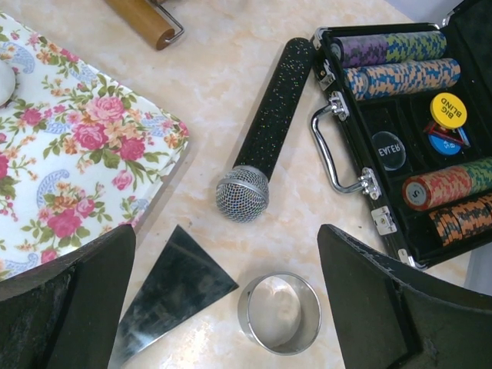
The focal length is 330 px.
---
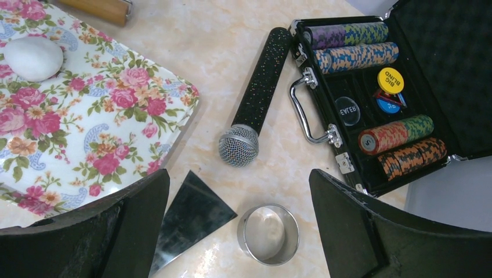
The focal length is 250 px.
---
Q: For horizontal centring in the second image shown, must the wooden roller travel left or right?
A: Right.
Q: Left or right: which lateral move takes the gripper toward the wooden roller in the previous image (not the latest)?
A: Left.
